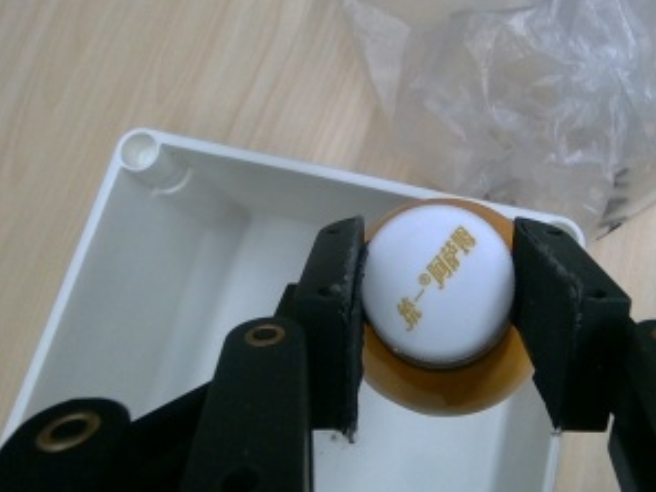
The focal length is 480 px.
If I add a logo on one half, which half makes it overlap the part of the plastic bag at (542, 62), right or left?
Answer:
right
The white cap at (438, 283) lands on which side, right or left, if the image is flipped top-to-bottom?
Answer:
right
